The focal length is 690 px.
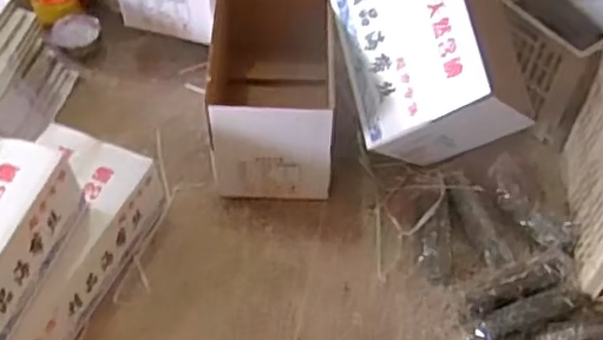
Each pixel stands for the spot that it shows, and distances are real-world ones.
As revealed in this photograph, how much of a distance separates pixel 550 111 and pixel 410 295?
707mm

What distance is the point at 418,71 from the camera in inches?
62.60

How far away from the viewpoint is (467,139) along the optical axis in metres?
1.764

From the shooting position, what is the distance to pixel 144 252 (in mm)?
1666

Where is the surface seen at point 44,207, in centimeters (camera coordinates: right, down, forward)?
(-49.8, 7.5, 133.6)

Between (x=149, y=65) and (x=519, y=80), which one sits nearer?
(x=519, y=80)

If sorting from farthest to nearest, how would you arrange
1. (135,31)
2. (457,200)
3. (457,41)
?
(135,31) > (457,200) > (457,41)

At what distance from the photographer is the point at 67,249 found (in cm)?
143.4

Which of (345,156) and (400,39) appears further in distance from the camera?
(345,156)

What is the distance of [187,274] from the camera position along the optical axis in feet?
5.319

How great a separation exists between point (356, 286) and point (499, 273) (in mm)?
341

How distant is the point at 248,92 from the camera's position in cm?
213.8

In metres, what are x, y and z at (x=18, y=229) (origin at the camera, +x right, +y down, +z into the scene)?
(-0.520, 0.112, 1.264)

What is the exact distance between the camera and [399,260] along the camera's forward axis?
66.08 inches

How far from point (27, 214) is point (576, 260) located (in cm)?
123.3

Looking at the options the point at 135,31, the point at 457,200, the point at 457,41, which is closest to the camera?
the point at 457,41

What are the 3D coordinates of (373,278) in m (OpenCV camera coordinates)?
(0.174, 0.262, 1.640)

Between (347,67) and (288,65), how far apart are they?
409 millimetres

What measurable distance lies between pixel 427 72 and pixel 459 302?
1.749 feet

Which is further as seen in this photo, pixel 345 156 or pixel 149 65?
pixel 149 65

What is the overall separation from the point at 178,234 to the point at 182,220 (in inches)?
1.74

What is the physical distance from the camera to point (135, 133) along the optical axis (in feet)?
6.372

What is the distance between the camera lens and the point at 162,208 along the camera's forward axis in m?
1.758
